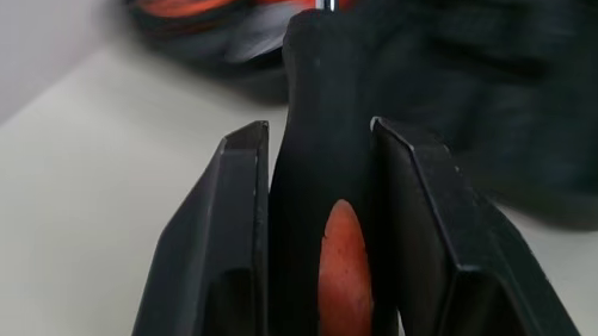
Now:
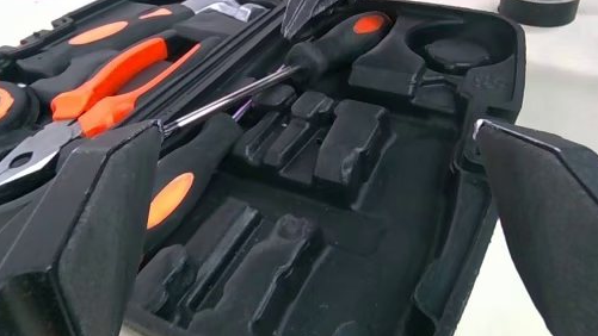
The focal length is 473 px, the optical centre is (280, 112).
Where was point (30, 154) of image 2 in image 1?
[262, 33]
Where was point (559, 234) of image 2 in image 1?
on the gripper
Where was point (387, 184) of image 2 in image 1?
[575, 65]
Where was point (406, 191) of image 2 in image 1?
[593, 72]
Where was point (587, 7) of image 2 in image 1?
out of view
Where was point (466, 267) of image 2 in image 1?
out of view
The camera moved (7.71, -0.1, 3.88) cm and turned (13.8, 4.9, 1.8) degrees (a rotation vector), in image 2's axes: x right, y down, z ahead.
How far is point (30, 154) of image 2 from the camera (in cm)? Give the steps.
In image 1: (262, 33)
Lens distortion: small
With the camera's turn undone = (262, 33) rotated by (-13.8, -4.9, -1.8) degrees = (221, 149)
Shift in x = 221 - 30 = 191 px
Pixels from centre = 221 - 280 = -59 px
Depth = (focal length * move right - pixels from centre * move ahead) / shift = (473 * 7.71 - (-59) * 3.88) / 191 = (3646.83 - (-228.92)) / 191 = 3875.75 / 191 = 20.3 cm
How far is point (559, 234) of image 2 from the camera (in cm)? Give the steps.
In image 1: it moves with the camera, so can't triangulate
Estimated depth: about 7.4 cm
